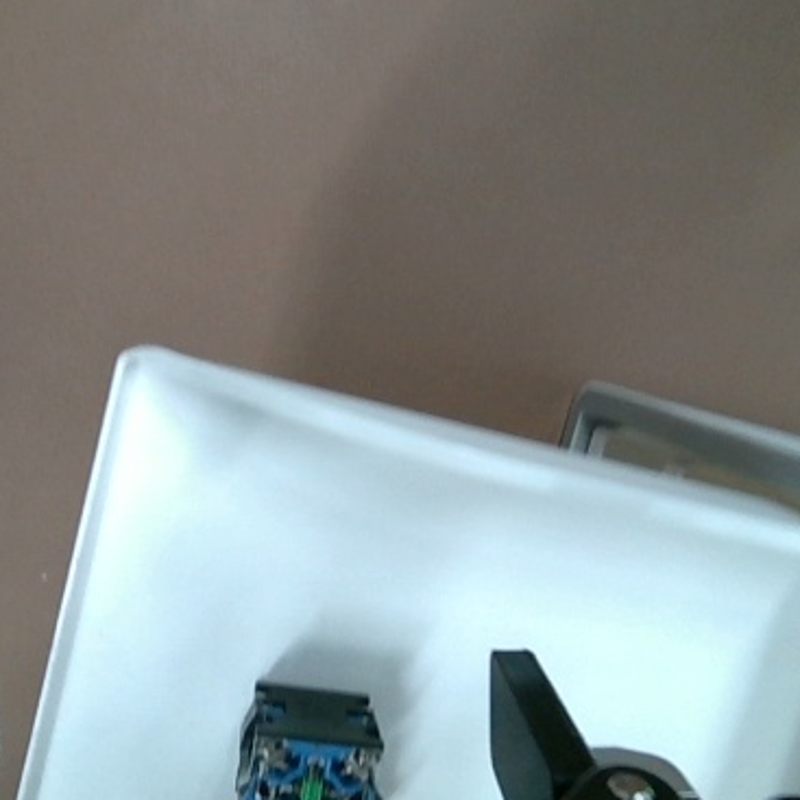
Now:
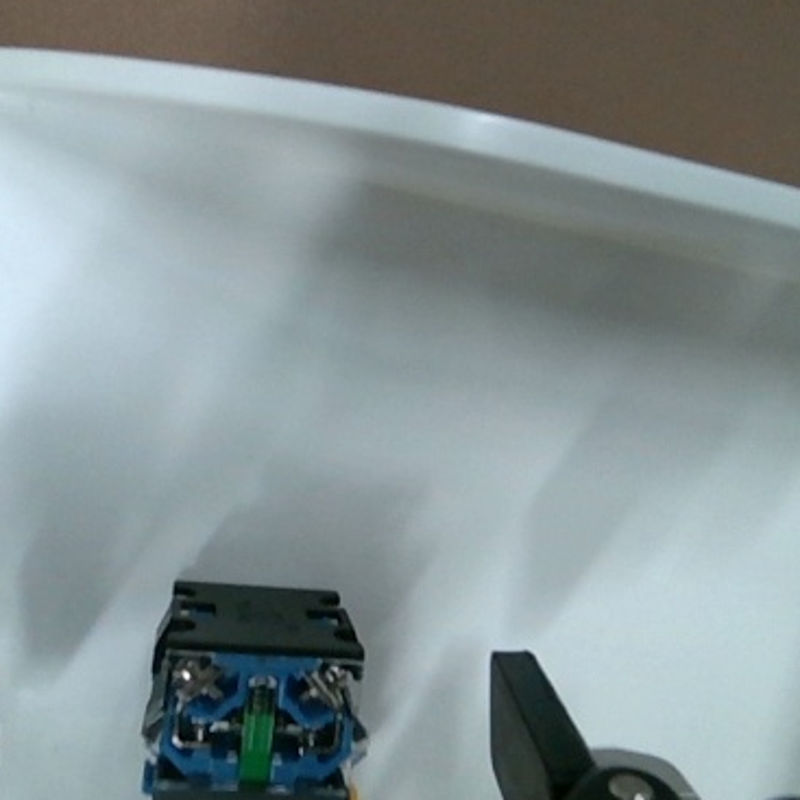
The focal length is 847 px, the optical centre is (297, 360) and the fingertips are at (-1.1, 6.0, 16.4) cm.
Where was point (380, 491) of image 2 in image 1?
[400, 631]
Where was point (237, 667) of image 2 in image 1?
[299, 750]
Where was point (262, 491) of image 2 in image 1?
[319, 628]
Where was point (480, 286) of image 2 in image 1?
[472, 504]
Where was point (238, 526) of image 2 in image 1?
[301, 650]
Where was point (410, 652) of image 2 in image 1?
[416, 744]
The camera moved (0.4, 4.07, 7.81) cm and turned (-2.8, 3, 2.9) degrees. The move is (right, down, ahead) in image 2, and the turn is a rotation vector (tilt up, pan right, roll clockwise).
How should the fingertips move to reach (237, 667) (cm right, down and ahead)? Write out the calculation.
Same point in image 1: (299, 750)
Lens distortion: small, but there's too little parallax to triangulate reliably
Estimated depth ≈ 13.9 cm
Right of the camera = (x − centre x) × depth / focal length = (237 − 297) × 13.9 / 847 = -1.0 cm
Down from the camera = (y − centre y) × depth / focal length = (667 − 360) × 13.9 / 847 = 5.0 cm
From the fingertips = (right, down, depth) − fingertips = (-1.0, 5.0, 13.9) − (-1.1, 6.0, 16.4) = (0.1, -1.0, -2.5) cm
Between the fingers? maybe
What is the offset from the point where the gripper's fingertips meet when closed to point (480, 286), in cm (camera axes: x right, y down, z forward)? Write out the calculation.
Same point in image 1: (472, 504)
Lens distortion: small
With the camera's turn undone = (472, 504) rotated by (2.8, -3, -2.9) degrees = (431, 453)
Parallax in y = 453 − 286 = 167 px
Pixels from centre = 453 − 360 = 93 px
Depth = (focal length × move down − pixels from centre × move ahead) / parallax = (847 × 4.07 − 93 × 7.81) / 167 = (3447.29 − 726.33) / 167 = 2720.96 / 167 = 16.3 cm
Right of the camera = (x − centre x) × depth / focal length = (480 − 297) × 16.3 / 847 = 3.5 cm
Down from the camera = (y − centre y) × depth / focal length = (286 − 360) × 16.3 / 847 = -1.4 cm
From the fingertips = (right, down, depth) − fingertips = (3.5, -1.4, 16.3) − (-1.1, 6.0, 16.4) = (4.6, -7.4, -0.1) cm
Between the fingers? no
